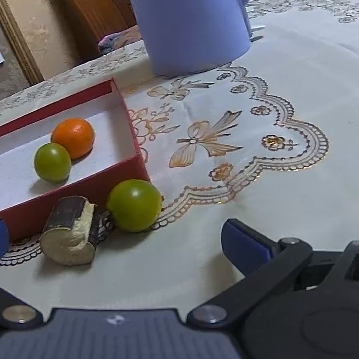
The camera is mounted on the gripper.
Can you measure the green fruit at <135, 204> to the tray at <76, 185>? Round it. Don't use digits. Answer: Five centimetres.
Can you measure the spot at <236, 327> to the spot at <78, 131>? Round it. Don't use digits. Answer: Twenty-six centimetres.
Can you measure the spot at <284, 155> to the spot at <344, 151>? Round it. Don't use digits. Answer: Four centimetres.
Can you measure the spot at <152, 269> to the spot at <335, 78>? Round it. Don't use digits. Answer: Twenty-five centimetres.
